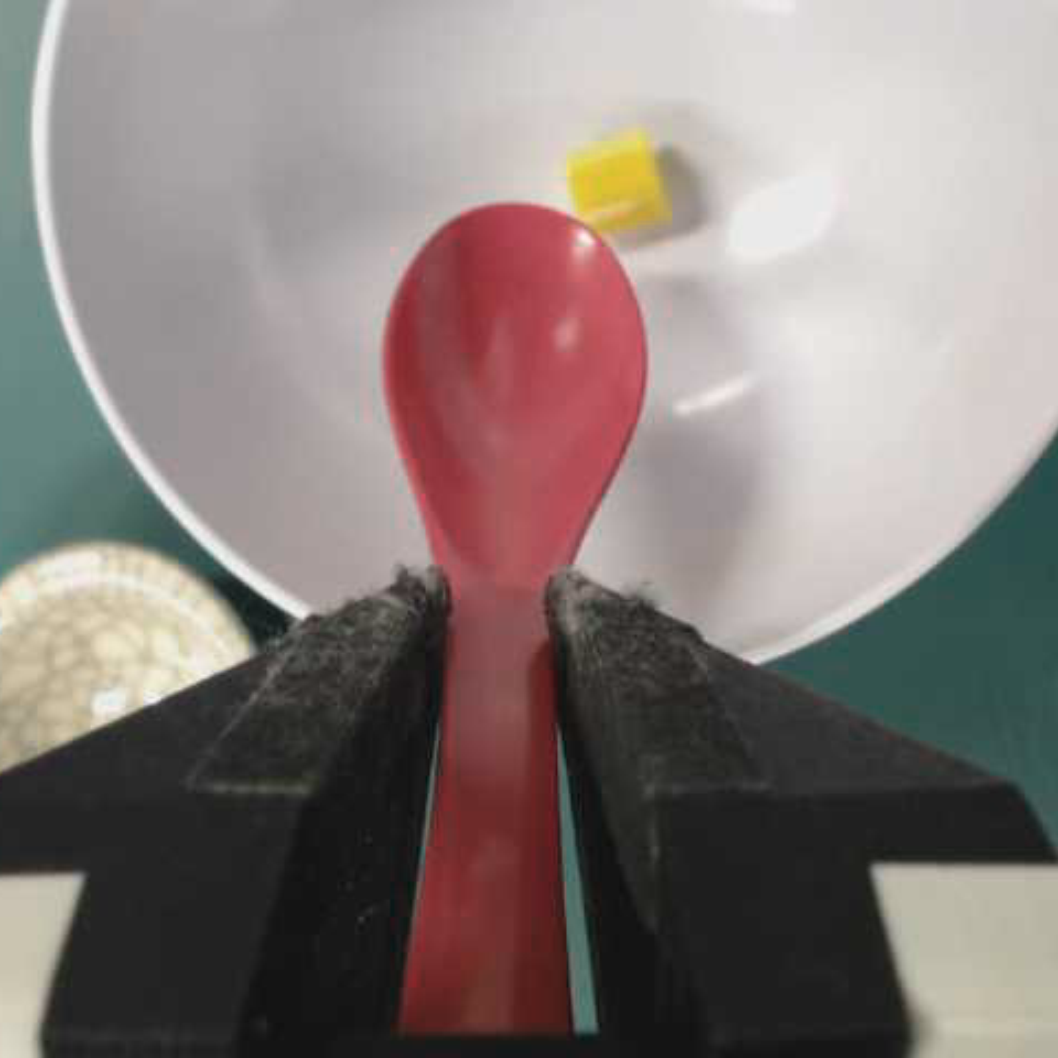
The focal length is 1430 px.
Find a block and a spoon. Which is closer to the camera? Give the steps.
Block: pixel (618, 177), depth ~ 23.3 cm
Spoon: pixel (516, 375), depth ~ 18.7 cm
Comparison: 18.7 < 23.3
Closer: spoon
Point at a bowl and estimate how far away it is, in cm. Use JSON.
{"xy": [929, 333], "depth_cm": 21.7}
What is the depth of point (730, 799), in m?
0.083
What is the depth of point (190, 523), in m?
0.208
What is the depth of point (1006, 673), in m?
0.251
